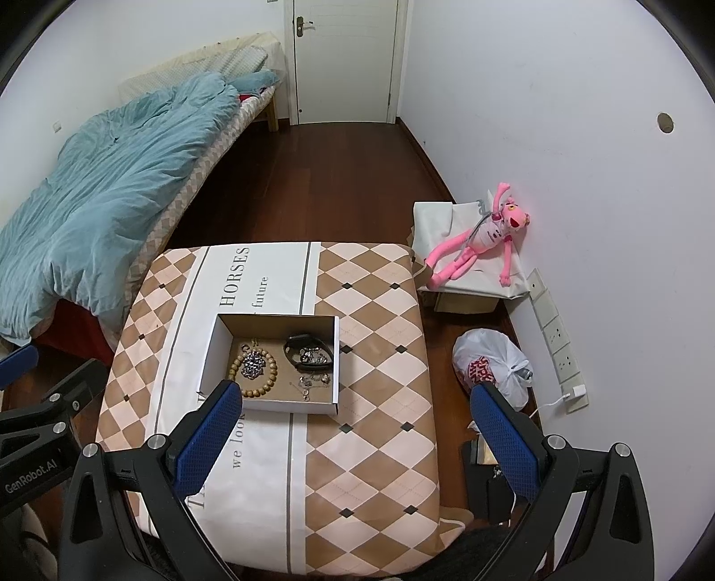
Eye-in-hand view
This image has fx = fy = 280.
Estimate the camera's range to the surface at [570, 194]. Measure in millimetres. approximately 518 millimetres
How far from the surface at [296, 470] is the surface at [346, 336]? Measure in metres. approximately 0.215 metres
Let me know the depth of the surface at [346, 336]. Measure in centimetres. approximately 42.8 centimetres
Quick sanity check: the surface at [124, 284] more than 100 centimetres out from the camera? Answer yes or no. no
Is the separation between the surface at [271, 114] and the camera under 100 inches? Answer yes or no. yes
